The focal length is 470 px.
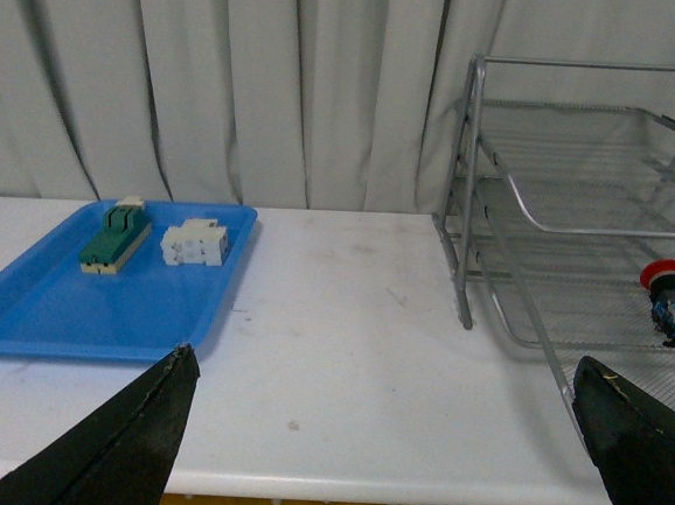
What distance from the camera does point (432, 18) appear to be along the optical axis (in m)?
0.583

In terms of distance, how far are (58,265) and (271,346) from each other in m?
0.322

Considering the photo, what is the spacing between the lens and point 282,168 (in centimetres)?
71.9

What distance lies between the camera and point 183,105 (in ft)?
2.153

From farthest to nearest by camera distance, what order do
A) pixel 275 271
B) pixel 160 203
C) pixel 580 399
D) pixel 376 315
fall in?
pixel 160 203 > pixel 275 271 > pixel 376 315 > pixel 580 399

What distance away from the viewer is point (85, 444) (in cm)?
6.9

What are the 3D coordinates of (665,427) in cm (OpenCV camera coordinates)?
(5.3, 2.9, 7.5)

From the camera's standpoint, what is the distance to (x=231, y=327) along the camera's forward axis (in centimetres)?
51.1

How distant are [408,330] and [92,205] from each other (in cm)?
49.5

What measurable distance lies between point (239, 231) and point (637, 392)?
610 millimetres

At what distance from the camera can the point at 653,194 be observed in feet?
2.115

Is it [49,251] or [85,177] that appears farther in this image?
[85,177]

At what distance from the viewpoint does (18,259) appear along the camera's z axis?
0.551m

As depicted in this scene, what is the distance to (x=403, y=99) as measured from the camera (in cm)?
64.0

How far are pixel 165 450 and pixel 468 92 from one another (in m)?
0.565

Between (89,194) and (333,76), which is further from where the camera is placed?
(89,194)

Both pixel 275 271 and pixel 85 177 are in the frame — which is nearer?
pixel 275 271

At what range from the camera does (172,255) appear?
23.31 inches

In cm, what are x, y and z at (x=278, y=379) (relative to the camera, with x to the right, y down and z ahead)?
(-5.7, 12.3, 44.8)

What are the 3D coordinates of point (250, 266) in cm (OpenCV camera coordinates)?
(-11.5, 1.9, 61.5)

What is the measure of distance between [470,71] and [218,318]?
0.409 m

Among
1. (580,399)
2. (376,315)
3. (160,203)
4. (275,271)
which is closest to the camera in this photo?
(580,399)

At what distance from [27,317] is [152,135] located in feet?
1.033
